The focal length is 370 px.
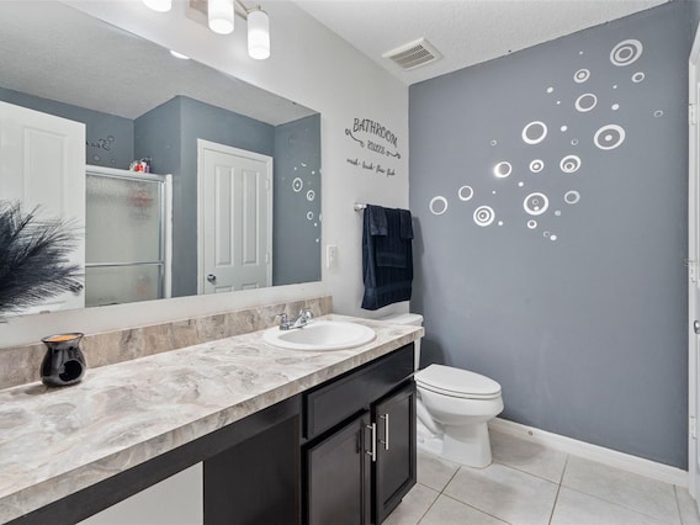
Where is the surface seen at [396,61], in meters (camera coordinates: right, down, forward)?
(0.28, -1.25, 2.29)

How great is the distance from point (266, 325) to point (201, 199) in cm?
59

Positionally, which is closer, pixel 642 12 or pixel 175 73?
pixel 175 73

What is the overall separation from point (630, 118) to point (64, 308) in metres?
2.58

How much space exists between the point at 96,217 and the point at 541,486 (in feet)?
7.29

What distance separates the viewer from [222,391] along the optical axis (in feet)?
2.92

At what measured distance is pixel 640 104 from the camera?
1.92 m

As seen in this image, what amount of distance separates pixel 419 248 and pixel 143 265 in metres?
1.87

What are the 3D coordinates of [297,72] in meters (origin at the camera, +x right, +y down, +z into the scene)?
(-0.26, -0.93, 1.78)

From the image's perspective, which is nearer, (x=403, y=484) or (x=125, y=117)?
(x=125, y=117)

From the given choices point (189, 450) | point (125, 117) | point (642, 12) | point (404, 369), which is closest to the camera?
point (189, 450)

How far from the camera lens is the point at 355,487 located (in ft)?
4.14

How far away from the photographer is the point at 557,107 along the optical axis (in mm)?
2125

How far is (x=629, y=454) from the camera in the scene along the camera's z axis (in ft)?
6.49

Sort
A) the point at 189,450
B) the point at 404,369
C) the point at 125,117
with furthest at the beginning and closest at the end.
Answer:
1. the point at 404,369
2. the point at 125,117
3. the point at 189,450

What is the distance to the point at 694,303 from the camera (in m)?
1.72

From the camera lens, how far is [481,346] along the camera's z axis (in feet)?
7.91

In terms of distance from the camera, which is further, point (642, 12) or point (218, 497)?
point (642, 12)

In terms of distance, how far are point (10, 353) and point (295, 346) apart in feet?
2.52

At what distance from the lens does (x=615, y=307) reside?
2.01 metres

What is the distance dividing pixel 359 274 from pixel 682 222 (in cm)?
161

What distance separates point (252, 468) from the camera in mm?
1139

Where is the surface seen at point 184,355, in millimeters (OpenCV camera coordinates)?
(-545, 305, 1180)
